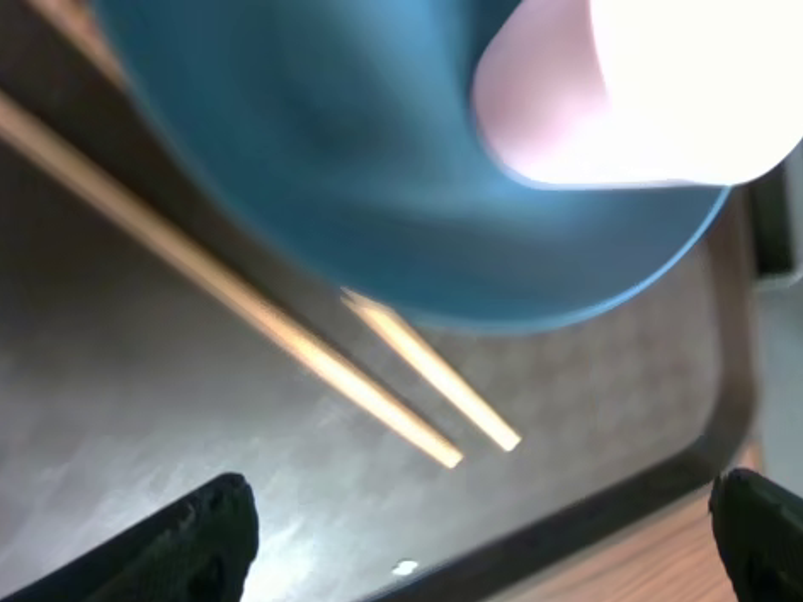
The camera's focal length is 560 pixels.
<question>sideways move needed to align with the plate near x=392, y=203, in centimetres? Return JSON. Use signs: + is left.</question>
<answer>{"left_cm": 2.8}</answer>
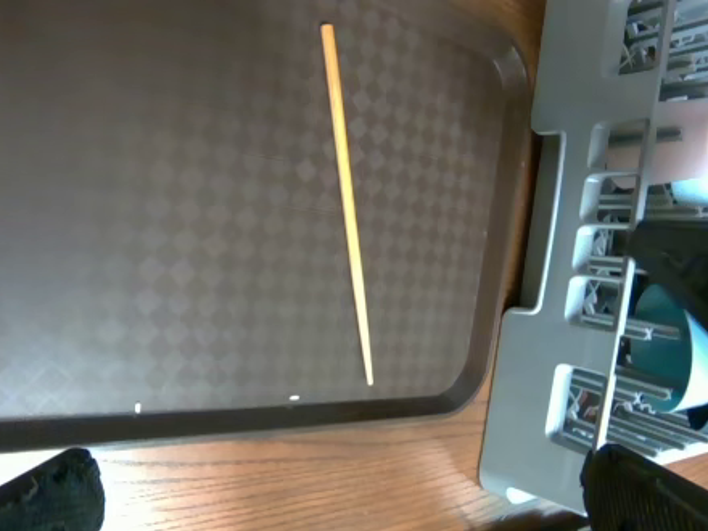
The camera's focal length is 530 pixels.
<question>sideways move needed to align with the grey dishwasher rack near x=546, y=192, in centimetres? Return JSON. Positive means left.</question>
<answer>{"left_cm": -16.9}</answer>
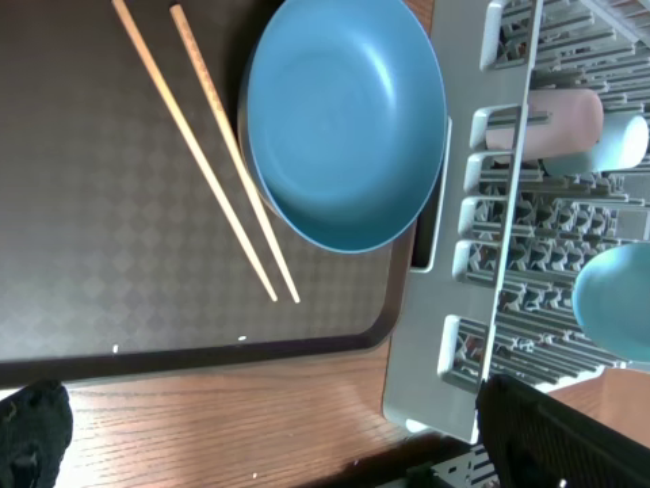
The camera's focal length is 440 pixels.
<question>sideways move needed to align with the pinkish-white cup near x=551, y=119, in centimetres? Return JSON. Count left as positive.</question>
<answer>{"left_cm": -26.4}</answer>
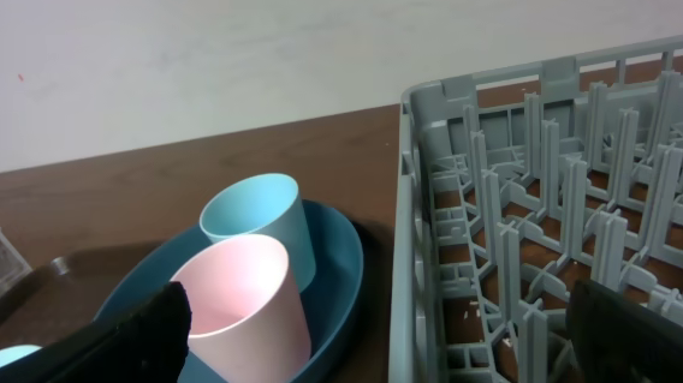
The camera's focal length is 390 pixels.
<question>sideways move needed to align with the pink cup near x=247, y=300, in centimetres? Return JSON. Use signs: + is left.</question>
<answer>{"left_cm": 8.2}</answer>
